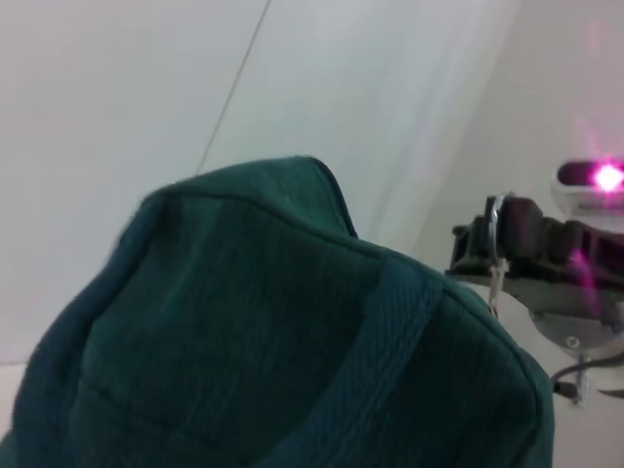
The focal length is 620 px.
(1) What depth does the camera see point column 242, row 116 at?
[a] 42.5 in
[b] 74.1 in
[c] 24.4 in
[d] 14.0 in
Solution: [c] 24.4 in
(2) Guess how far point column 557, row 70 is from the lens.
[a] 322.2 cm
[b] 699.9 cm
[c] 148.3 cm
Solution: [c] 148.3 cm
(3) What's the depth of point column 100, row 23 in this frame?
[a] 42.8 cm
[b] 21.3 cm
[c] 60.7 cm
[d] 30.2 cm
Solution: [a] 42.8 cm
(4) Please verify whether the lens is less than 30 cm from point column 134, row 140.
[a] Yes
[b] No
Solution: [b] No
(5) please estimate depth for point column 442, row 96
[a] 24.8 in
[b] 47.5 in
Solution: [b] 47.5 in
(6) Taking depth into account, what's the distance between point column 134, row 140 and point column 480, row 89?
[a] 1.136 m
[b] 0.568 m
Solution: [a] 1.136 m
